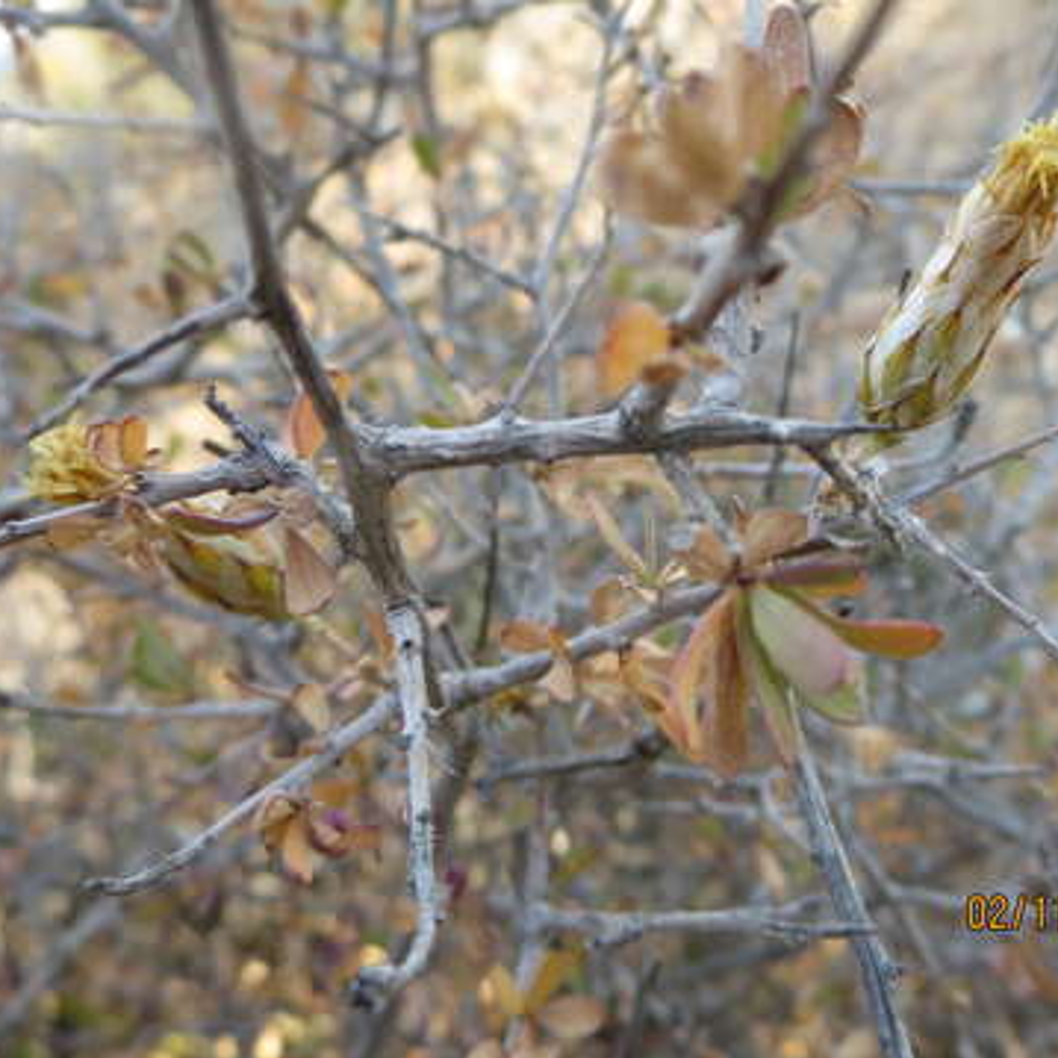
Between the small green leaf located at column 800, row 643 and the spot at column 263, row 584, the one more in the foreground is the small green leaf located at column 800, row 643.
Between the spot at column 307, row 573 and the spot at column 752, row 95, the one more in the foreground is the spot at column 752, row 95.
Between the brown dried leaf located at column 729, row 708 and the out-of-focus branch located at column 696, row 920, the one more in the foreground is the brown dried leaf.
